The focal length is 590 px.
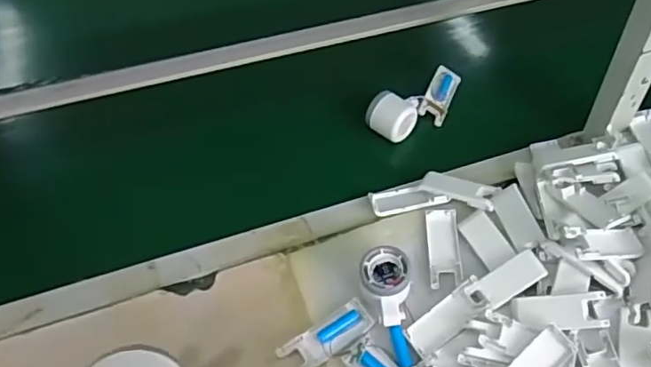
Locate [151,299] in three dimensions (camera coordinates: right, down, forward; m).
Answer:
(-0.196, 0.131, 0.711)

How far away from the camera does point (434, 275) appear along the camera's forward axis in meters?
0.687

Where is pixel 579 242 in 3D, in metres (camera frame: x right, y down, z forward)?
(0.283, 0.066, 0.627)

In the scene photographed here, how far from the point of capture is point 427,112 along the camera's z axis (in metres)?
0.823

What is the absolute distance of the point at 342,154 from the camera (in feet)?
3.229

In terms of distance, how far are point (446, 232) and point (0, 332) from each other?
19.81 inches

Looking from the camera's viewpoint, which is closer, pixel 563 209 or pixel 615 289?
pixel 615 289

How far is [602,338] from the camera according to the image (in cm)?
60.5

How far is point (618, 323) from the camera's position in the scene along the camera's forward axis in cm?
61.6

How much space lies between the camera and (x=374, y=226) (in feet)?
2.414

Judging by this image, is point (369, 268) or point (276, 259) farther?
point (276, 259)

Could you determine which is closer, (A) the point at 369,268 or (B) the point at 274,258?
(A) the point at 369,268

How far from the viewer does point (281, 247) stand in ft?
2.409

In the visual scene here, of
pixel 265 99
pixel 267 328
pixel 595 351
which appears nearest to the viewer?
pixel 595 351

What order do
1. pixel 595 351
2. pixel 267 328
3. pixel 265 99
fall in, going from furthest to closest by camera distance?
1. pixel 265 99
2. pixel 267 328
3. pixel 595 351

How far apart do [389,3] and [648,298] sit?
84.2 cm

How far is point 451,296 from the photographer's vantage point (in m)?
0.664

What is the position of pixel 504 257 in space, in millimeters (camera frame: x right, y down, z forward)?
(211, 88, 678)

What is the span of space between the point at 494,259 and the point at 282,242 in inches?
10.14

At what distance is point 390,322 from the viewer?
0.641 m

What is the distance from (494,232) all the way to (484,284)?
0.067 metres

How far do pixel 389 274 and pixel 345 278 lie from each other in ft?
0.219

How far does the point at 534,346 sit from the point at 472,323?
6.8 centimetres
